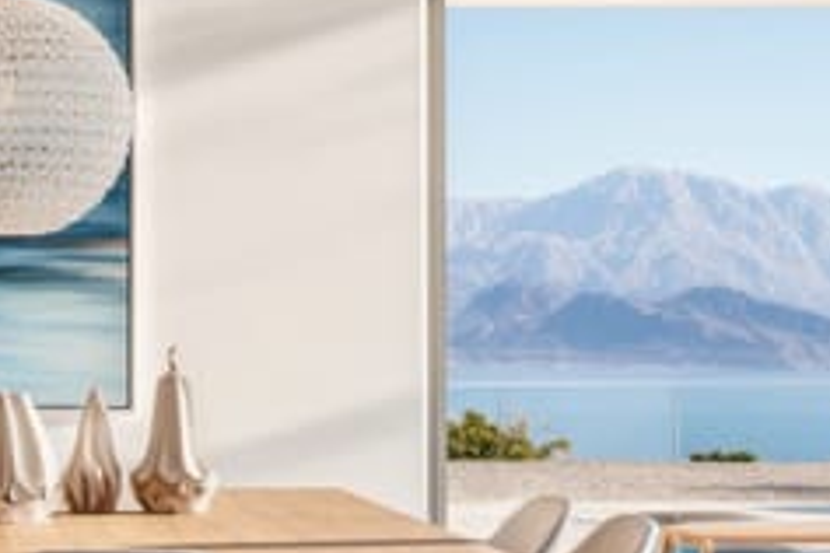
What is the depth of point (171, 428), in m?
4.688
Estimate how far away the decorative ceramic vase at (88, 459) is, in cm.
472.3
